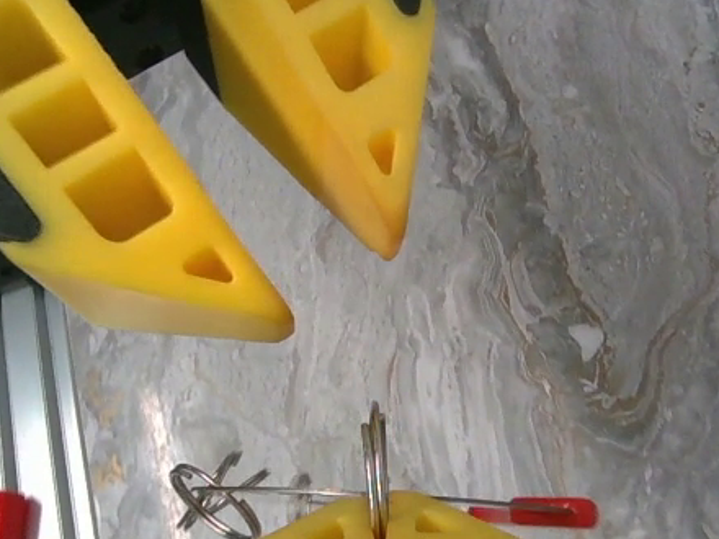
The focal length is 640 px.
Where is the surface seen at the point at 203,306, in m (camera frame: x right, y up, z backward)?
(-0.022, -0.005, -0.088)

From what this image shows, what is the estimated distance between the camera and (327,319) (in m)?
0.384

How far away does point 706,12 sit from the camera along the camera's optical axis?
0.453 m

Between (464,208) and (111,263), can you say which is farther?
(464,208)

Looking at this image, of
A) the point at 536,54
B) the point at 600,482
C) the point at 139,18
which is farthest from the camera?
the point at 536,54

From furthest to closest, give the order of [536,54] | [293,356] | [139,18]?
1. [536,54]
2. [293,356]
3. [139,18]

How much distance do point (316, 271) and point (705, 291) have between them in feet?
0.752

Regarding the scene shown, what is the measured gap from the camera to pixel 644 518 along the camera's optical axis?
31.3 centimetres

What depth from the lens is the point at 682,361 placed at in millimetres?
346

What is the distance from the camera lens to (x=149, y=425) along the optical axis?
1.208 ft

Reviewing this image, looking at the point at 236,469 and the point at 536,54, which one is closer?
the point at 236,469

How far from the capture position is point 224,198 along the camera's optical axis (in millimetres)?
432

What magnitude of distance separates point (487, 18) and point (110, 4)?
1.309 feet

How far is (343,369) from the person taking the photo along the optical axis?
36.8 centimetres

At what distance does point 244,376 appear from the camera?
1.227ft

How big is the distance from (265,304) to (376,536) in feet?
0.114

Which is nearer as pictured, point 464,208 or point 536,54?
point 464,208

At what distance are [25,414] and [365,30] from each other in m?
0.367

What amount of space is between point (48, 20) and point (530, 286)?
32.8 centimetres

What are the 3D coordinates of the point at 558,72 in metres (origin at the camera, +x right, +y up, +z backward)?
(0.138, 0.137, -0.445)

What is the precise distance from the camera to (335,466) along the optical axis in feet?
1.129

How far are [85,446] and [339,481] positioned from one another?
5.90 inches

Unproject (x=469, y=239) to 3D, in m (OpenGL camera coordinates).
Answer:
(0.068, 0.019, -0.396)
